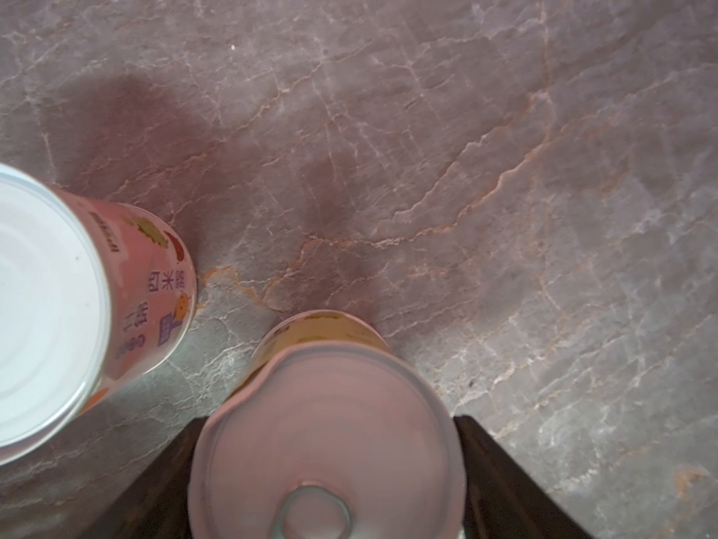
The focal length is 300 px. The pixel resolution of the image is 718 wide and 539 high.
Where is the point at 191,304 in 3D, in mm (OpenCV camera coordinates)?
(-76, 15, 130)

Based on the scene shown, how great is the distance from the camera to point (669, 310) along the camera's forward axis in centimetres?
17.5

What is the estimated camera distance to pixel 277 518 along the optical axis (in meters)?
0.063

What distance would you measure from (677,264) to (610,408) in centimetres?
7.9

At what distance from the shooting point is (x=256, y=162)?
0.455ft

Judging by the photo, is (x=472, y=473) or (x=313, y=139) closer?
(x=472, y=473)

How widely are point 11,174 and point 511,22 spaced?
21.3 centimetres

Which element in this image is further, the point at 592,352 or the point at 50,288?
the point at 592,352

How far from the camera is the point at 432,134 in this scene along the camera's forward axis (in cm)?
15.4

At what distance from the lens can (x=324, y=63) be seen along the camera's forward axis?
0.474 ft

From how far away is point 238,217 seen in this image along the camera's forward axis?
13.7cm

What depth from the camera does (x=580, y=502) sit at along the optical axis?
0.166 meters

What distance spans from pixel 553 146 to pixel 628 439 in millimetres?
145

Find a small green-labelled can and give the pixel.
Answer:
[324,443]

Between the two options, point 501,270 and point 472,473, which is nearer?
point 472,473

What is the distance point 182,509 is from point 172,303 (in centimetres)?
6.7

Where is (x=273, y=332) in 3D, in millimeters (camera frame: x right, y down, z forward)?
(-40, 27, 138)

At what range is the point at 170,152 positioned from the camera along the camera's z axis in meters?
0.132
